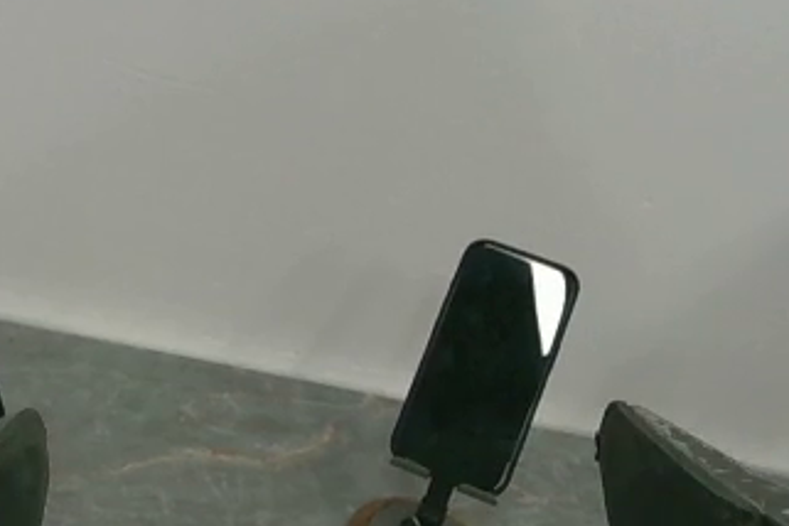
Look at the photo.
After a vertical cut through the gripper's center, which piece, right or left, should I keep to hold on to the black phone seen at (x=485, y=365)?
Right.

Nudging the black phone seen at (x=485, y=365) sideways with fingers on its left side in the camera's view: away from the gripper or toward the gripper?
Away from the gripper.

